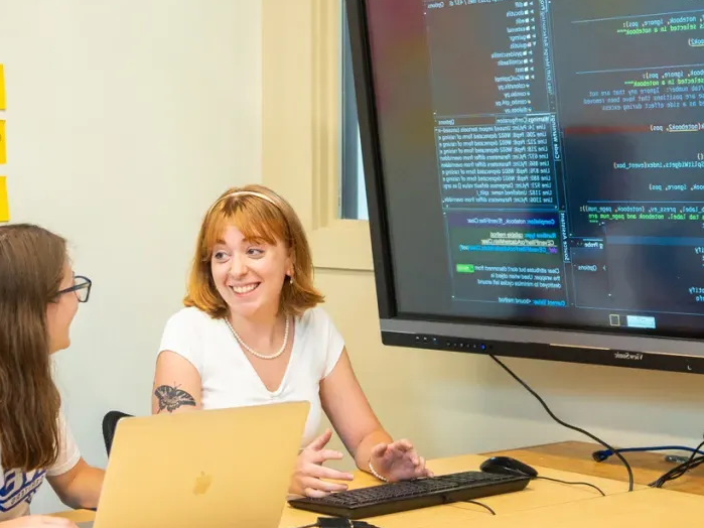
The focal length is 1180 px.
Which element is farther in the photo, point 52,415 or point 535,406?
point 535,406

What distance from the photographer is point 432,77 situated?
239cm

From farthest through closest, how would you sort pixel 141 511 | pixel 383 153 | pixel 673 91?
pixel 383 153 → pixel 673 91 → pixel 141 511

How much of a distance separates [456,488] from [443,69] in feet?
2.83

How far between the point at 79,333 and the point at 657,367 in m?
1.40

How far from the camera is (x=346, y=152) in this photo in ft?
10.0

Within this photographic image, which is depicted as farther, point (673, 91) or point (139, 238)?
point (139, 238)

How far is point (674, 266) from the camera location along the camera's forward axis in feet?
7.07

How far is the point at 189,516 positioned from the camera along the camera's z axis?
1.55m

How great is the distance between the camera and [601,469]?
2258 millimetres

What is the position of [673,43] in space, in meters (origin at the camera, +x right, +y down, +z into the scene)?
(0.57, -0.39, 2.08)

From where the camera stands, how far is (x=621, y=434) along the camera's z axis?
2478mm

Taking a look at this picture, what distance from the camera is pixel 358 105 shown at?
2478 mm

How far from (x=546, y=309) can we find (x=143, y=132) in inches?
46.4

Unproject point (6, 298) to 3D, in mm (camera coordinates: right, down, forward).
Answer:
(-507, 51, 1744)

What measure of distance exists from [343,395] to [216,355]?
0.98 ft

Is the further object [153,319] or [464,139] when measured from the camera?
[153,319]

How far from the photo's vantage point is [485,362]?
8.91 feet

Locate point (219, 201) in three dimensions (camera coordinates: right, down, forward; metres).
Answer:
(-0.27, -0.13, 2.40)

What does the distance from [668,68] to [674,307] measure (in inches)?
17.3

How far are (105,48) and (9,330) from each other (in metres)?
1.30

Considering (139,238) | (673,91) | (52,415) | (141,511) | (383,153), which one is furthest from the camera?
(139,238)

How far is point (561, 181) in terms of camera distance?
2.26m
